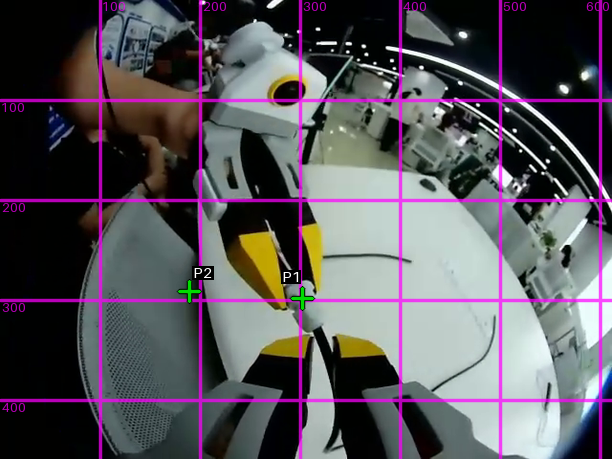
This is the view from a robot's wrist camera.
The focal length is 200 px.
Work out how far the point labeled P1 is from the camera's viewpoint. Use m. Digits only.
0.117

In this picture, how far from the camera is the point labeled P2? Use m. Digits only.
0.278

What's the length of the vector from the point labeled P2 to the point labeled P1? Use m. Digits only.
0.261

